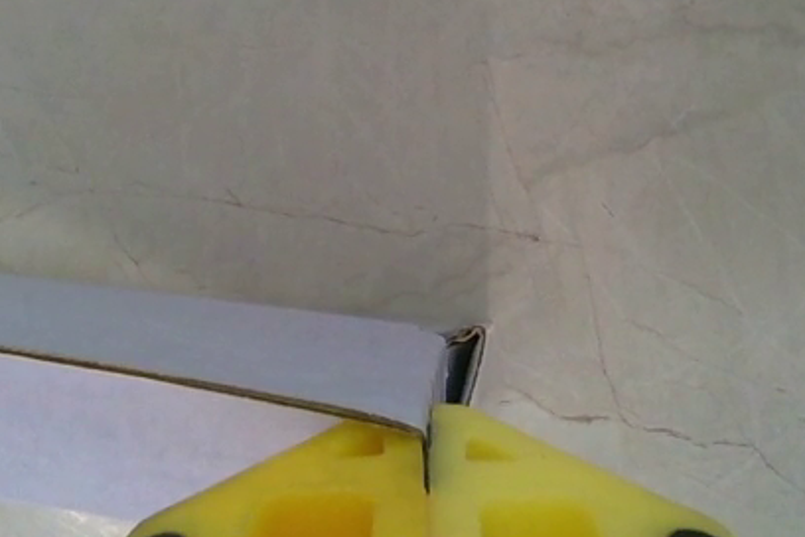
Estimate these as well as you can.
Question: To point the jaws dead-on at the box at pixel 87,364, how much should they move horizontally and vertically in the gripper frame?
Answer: left 39 mm / up 11 mm

